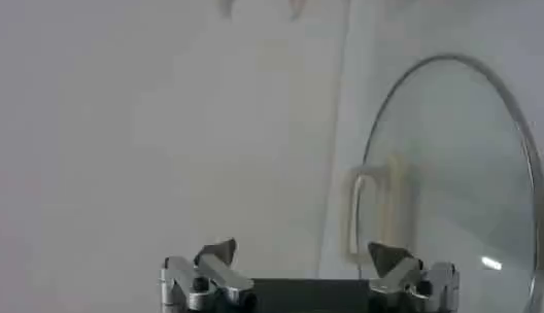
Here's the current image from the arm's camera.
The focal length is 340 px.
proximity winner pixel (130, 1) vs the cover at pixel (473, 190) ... cover at pixel (473, 190)
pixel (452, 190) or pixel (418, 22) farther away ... pixel (418, 22)
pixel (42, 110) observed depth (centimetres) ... 61.7
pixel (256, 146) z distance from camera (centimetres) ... 64.6
